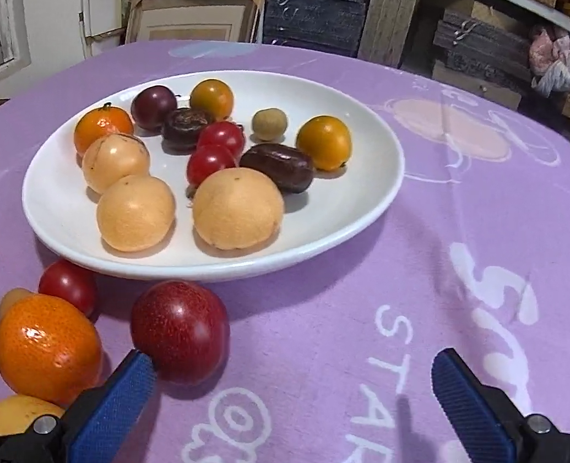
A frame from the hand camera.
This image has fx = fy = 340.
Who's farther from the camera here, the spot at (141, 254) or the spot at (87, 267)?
the spot at (141, 254)

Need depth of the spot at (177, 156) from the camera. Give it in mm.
238 mm

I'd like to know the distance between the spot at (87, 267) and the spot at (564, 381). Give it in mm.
253 mm

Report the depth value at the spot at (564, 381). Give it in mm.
130 mm

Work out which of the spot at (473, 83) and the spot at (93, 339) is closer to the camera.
the spot at (93, 339)

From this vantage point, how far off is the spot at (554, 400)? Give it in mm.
122 mm

